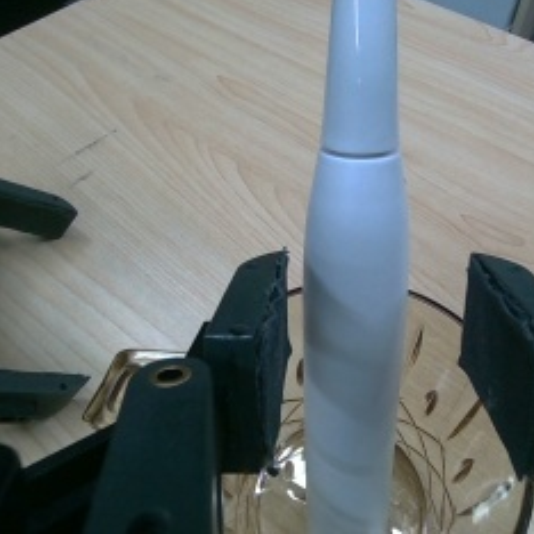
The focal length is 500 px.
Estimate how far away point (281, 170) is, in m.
0.292
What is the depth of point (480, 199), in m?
0.281
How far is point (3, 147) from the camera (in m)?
0.301
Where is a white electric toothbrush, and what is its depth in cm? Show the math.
Location: (357, 229)
Edges: (306, 260), (407, 260)
Apparent size = 407 - 306 = 101 px
Real size ≈ 1.8 cm
Distance = focal length · real size / apparent size = 500 · 1.8 / 101 = 8.9 cm
